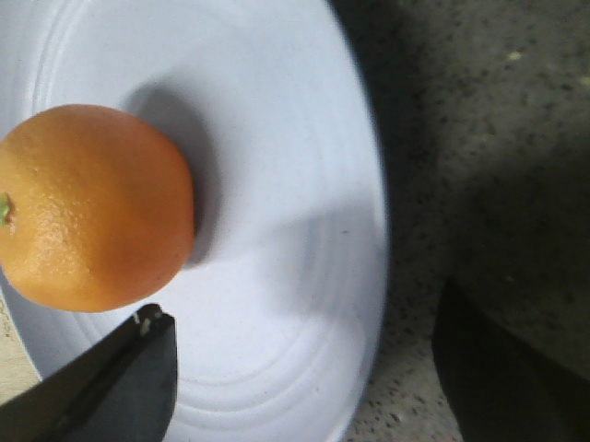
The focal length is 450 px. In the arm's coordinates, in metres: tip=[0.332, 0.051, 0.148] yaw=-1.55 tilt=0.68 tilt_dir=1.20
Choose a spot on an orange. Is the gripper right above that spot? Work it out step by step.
Orange: at (97, 229)
Going straight down, the gripper lands at: (346, 311)
Offset right in the picture: about -0.060 m
Offset up in the picture: about 0.025 m
Picture right, in the arm's axes = (cos(yaw), sin(yaw)) = (cos(-1.55), sin(-1.55)) = (0.021, -1.000)
Picture up, in the arm's axes = (-sin(yaw), cos(yaw)) = (1.000, 0.021)
Move = offset right * picture right + offset up * picture up = -0.060 * (0.021, -1.000) + 0.025 * (1.000, 0.021) = (0.024, 0.061) m
Target = tip + move = (0.332, 0.051) + (0.024, 0.061) = (0.356, 0.112) m
Distance to move = sqrt(0.024^2 + 0.061^2) = 0.066 m
Lined up (within 0.02 m)? 0.066 >= 0.02, so no
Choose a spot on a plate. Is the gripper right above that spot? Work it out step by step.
Plate: at (251, 83)
Going straight down, the gripper lands at: (346, 311)
Offset right in the picture: about -0.045 m
Offset up in the picture: about 0.071 m
Picture right, in the arm's axes = (cos(yaw), sin(yaw)) = (cos(-1.55), sin(-1.55)) = (0.021, -1.000)
Picture up, in the arm's axes = (-sin(yaw), cos(yaw)) = (1.000, 0.021)
Move = offset right * picture right + offset up * picture up = -0.045 * (0.021, -1.000) + 0.071 * (1.000, 0.021) = (0.070, 0.046) m
Target = tip + move = (0.332, 0.051) + (0.070, 0.046) = (0.402, 0.097) m
Distance to move = sqrt(0.070^2 + 0.046^2) = 0.084 m
Lined up (within 0.02 m)? 0.084 >= 0.02, so no
